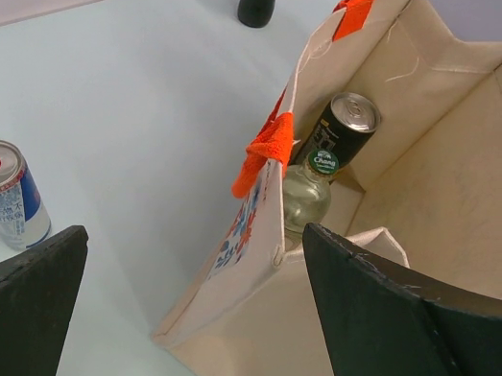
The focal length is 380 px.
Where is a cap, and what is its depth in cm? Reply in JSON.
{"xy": [323, 163], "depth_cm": 31.6}
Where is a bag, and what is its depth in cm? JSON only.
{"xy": [423, 179], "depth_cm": 37.5}
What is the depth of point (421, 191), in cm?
37.3
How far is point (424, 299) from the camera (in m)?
0.073
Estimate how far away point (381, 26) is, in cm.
34.0
